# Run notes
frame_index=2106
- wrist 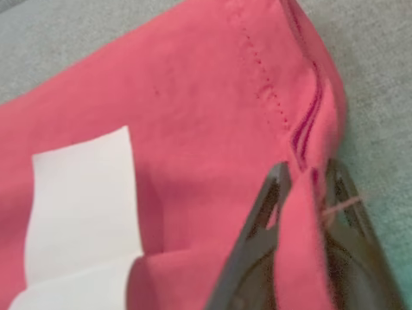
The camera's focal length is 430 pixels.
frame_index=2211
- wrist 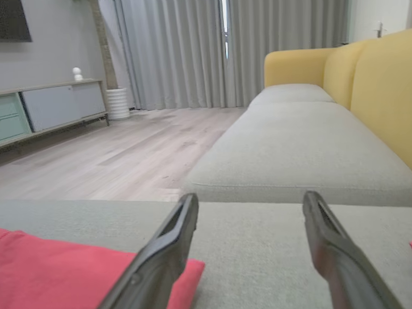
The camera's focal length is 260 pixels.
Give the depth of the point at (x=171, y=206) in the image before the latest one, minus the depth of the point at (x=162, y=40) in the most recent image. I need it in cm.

-365.3

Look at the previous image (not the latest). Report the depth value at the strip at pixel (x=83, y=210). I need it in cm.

11.2

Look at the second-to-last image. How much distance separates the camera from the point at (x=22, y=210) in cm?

12.8

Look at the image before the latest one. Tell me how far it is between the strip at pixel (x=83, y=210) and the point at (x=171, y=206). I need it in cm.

2.0

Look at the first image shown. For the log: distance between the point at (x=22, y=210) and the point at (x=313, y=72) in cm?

8.6

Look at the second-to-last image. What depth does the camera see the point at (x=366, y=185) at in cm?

9.8

